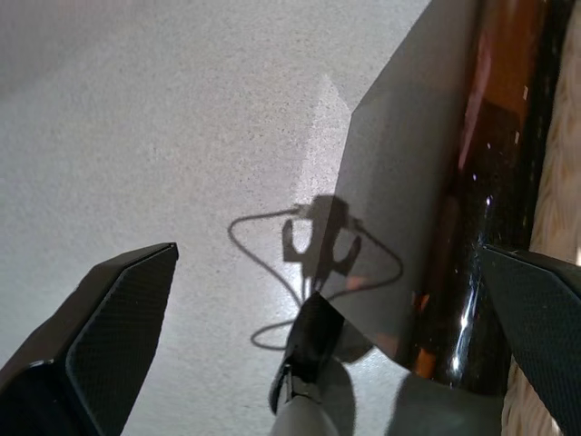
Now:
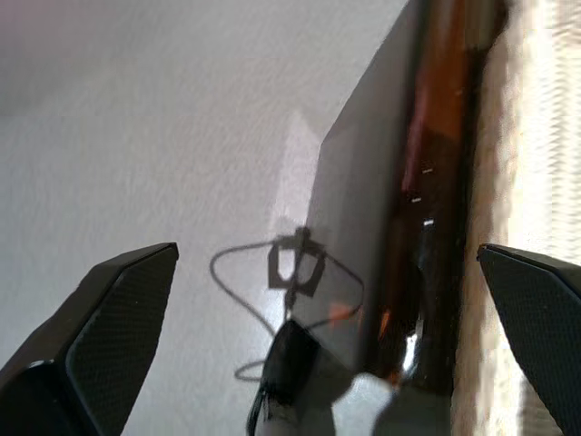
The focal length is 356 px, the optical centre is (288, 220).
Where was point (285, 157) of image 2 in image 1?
[313, 126]
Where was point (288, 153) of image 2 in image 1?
[316, 122]
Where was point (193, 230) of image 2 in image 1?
[218, 201]
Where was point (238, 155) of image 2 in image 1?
[264, 124]
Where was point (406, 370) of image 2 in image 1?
[453, 366]
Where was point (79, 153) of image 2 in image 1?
[102, 120]
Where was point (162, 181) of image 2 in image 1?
[185, 149]
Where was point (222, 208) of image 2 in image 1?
[247, 179]
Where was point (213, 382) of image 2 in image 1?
[237, 353]
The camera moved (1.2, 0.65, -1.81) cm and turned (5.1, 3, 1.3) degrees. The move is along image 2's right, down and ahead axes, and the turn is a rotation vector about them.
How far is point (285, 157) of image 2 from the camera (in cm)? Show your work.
In image 1: (313, 126)
Lens distortion: small
Corrected for the turn = (313, 126) rotated by (-5.1, -3, -1.3) degrees = (292, 159)
Disparity in x = 292 - 285 = 7 px, too small to triangulate
Estimated depth: about 56.6 cm
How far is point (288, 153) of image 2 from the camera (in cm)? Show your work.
In image 1: (316, 122)
Lens distortion: small
Corrected for the turn = (316, 122) rotated by (-5.1, -3, -1.3) degrees = (295, 155)
Disparity in x = 295 - 288 = 7 px, too small to triangulate
Estimated depth: about 56.7 cm
